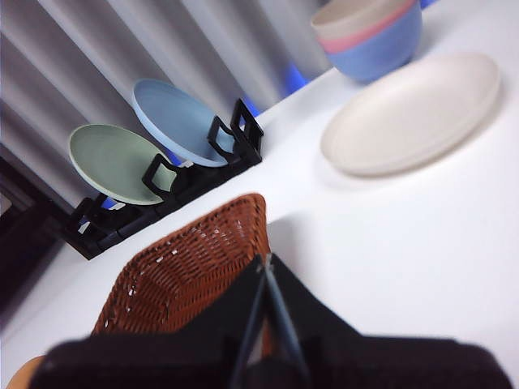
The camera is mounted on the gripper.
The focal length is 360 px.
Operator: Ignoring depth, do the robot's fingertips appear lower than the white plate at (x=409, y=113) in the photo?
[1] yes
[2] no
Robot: 1
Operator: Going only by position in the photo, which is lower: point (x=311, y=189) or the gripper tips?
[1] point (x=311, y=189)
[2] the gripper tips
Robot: 2
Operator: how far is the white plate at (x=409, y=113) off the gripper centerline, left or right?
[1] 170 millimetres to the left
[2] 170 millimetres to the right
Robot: 2
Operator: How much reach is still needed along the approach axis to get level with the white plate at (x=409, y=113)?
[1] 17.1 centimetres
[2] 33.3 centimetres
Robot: 2
